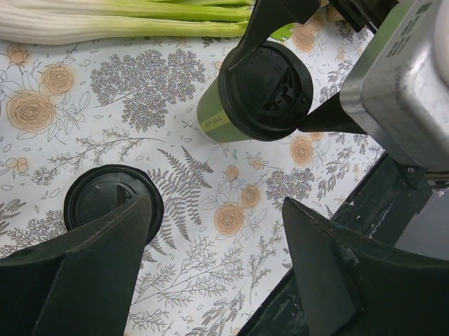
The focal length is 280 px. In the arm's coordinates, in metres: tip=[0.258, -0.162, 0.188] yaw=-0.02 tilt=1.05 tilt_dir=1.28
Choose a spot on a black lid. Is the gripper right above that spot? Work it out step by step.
Black lid: at (267, 91)
Spot straight below the gripper: (156, 202)
Error right in the picture ≈ 0.064 m
Error up in the picture ≈ 0.090 m
Picture right, in the arm's axes = (cos(yaw), sin(yaw)) = (cos(-0.02), sin(-0.02)) = (1.000, -0.020)
Picture up, in the arm's axes = (-sin(yaw), cos(yaw)) = (0.020, 1.000)
Move = error right * picture right + error up * picture up = 0.064 * (1.000, -0.020) + 0.090 * (0.020, 1.000) = (0.066, 0.089) m
Target = tip + move = (0.258, -0.162) + (0.066, 0.089) = (0.324, -0.073) m
Distance to move = sqrt(0.066^2 + 0.089^2) = 0.111 m
Lined up (within 0.02 m)? 0.111 >= 0.02, so no
